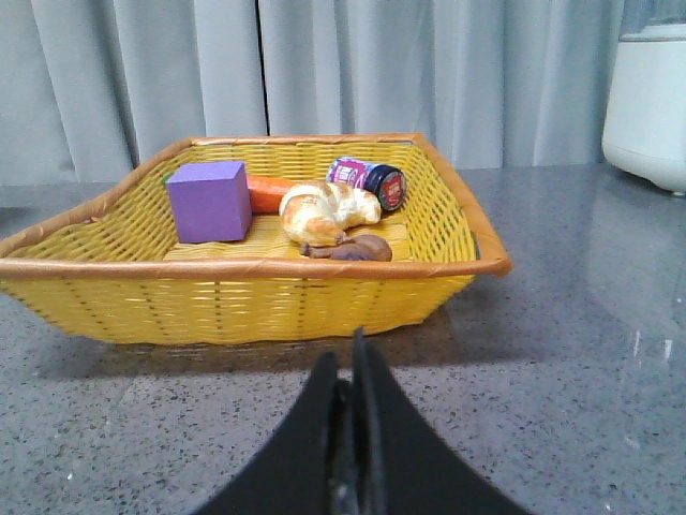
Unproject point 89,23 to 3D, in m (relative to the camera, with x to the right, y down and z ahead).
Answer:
(-0.327, -0.290, 0.696)

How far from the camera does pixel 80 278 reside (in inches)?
10.54

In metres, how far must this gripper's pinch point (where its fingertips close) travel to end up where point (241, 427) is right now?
0.162

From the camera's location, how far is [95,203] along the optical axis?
42.8 cm

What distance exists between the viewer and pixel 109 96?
2.406 feet

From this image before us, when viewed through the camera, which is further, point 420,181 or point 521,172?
point 521,172

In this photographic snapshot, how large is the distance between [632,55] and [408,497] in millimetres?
664

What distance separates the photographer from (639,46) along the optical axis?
0.581 meters

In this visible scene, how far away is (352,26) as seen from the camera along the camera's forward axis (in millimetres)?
700

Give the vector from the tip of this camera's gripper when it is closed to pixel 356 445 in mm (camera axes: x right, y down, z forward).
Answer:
(0, 6, -16)

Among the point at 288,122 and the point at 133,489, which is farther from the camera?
the point at 288,122

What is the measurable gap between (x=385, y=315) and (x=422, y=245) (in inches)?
5.11

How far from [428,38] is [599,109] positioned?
25.6 cm

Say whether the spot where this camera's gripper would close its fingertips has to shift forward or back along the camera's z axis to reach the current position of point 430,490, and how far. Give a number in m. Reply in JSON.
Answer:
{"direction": "back", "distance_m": 0.052}

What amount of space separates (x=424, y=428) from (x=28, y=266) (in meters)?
0.250

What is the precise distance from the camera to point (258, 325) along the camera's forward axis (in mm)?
293

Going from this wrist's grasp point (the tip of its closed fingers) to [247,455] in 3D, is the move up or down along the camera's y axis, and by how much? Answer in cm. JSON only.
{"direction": "down", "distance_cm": 6.4}

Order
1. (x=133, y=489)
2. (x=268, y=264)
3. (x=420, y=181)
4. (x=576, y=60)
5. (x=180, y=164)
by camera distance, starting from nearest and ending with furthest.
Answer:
(x=133, y=489) < (x=268, y=264) < (x=420, y=181) < (x=180, y=164) < (x=576, y=60)

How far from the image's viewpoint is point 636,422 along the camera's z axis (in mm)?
252

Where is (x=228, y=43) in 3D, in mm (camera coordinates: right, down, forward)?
(-147, -267, 703)

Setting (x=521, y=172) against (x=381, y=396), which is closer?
(x=381, y=396)

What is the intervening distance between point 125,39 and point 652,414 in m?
0.711

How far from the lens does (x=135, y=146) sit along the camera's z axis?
2.522 feet

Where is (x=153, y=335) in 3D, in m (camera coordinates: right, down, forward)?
(-0.106, 0.051, 0.302)

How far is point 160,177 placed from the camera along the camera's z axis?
0.528 metres

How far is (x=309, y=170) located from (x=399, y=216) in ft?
0.457

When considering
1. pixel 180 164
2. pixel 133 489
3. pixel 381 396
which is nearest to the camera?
pixel 381 396
